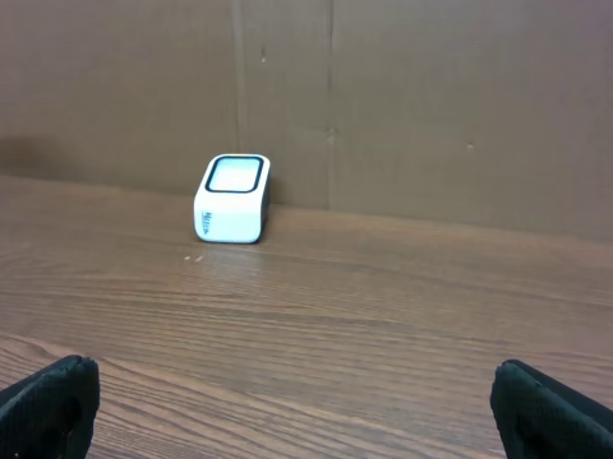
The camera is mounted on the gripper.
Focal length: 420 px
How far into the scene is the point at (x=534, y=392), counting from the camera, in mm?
80 mm

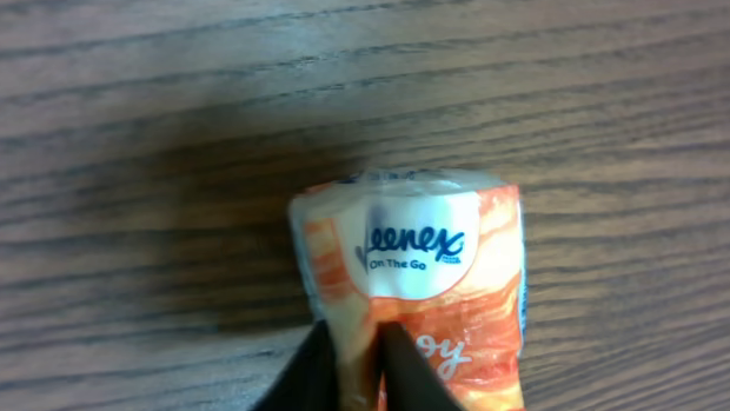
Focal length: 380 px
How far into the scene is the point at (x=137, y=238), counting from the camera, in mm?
92 mm

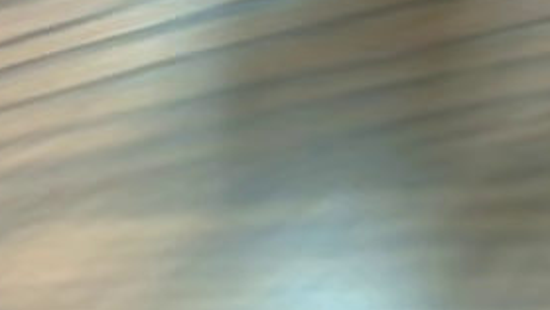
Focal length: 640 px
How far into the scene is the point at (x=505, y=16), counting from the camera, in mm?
131 mm

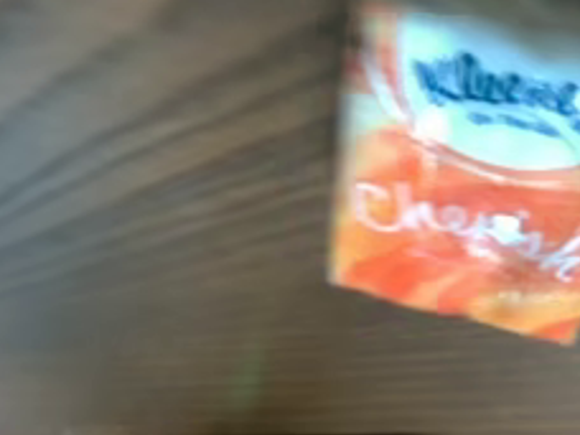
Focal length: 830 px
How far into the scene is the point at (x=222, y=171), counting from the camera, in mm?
192 mm

